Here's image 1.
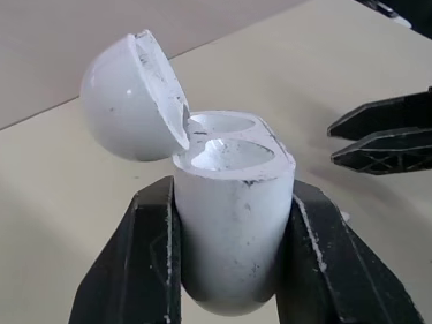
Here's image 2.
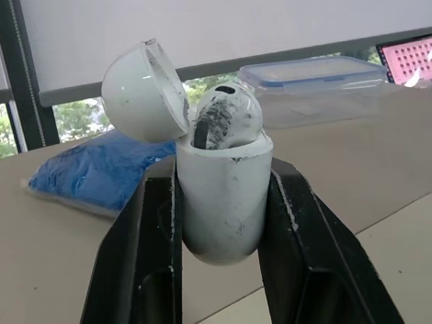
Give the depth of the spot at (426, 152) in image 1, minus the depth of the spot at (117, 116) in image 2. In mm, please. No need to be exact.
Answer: 200 millimetres
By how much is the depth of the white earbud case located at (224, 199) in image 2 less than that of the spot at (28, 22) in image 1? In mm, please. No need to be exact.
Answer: 250 millimetres
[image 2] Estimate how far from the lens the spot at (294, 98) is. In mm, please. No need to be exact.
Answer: Approximately 496 millimetres
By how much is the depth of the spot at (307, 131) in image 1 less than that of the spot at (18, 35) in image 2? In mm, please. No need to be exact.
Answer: 225 millimetres
